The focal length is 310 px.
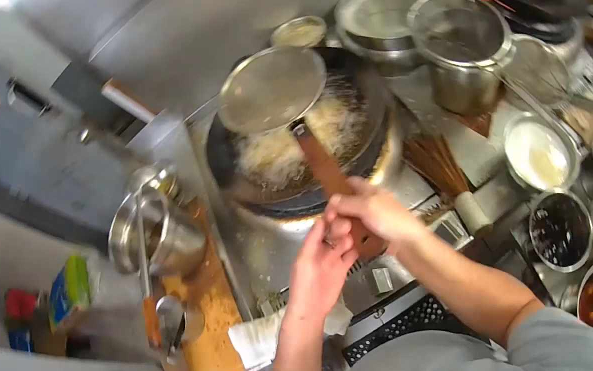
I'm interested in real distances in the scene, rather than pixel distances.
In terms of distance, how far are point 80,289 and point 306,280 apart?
1.615 m

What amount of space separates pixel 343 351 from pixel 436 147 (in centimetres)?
100.3

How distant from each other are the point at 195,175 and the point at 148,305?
50.1 cm

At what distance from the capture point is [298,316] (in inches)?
14.45

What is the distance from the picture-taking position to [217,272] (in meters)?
0.766

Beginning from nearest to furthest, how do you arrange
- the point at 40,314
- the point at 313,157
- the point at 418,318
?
1. the point at 313,157
2. the point at 418,318
3. the point at 40,314

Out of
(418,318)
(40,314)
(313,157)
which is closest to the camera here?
(313,157)

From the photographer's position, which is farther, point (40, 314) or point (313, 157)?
point (40, 314)

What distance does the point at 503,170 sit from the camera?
0.603 meters

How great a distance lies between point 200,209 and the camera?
0.861 m

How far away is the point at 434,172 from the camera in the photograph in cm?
66.0

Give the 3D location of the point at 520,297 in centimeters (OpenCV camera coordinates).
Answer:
(28.7, 13.5, 29.4)

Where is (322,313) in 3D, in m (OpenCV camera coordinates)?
(0.034, 0.166, 0.375)

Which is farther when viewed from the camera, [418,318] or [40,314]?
[40,314]

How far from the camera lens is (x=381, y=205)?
1.116 feet

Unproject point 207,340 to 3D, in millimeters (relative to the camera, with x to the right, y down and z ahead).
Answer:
(-227, 391, 683)

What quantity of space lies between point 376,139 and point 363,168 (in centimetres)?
7.1

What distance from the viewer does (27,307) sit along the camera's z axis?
1296 millimetres

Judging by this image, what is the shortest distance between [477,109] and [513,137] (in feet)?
0.493

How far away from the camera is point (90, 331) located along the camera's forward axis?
134.6 centimetres

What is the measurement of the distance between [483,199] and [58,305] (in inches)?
79.47

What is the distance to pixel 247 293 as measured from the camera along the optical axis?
0.802 meters
